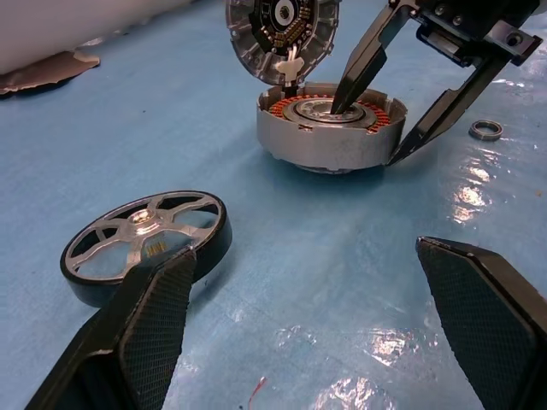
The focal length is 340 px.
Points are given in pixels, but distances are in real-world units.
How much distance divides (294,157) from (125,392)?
0.541 ft

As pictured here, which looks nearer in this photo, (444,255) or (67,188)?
(444,255)

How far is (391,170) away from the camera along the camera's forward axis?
226 mm

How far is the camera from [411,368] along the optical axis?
0.14 metres

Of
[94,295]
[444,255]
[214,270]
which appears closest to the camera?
[444,255]

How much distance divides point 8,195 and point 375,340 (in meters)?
0.30

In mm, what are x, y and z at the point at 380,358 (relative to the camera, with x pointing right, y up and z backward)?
(46, -64, -145)

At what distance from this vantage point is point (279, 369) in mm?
146

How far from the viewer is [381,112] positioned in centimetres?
23.4

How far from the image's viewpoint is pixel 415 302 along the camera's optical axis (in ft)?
0.53

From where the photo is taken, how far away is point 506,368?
66 mm

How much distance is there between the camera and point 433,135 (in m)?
0.20

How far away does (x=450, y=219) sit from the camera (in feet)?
0.63

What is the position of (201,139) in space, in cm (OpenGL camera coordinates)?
(-6.0, 5.8, -27.7)

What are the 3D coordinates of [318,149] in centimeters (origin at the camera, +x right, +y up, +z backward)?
(2.6, 3.6, -20.0)

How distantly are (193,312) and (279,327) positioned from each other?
4.3 cm

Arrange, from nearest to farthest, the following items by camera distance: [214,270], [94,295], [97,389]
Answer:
[97,389] < [94,295] < [214,270]

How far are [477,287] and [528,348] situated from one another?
17 millimetres

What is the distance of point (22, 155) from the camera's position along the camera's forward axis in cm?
31.5

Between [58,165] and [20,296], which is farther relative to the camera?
[58,165]

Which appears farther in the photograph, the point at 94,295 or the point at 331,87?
the point at 331,87

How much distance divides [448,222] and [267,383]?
13.1 cm

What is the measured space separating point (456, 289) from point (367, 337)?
77mm
